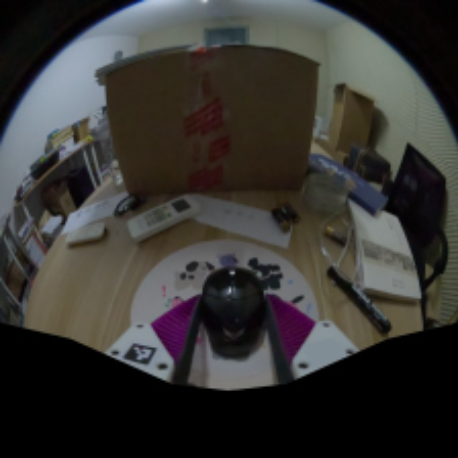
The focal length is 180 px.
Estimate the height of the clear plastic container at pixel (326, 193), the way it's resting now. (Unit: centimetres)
approx. 5.4 centimetres
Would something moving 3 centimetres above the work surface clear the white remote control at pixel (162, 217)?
yes
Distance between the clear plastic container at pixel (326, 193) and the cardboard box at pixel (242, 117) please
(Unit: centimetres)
approx. 21.6 centimetres
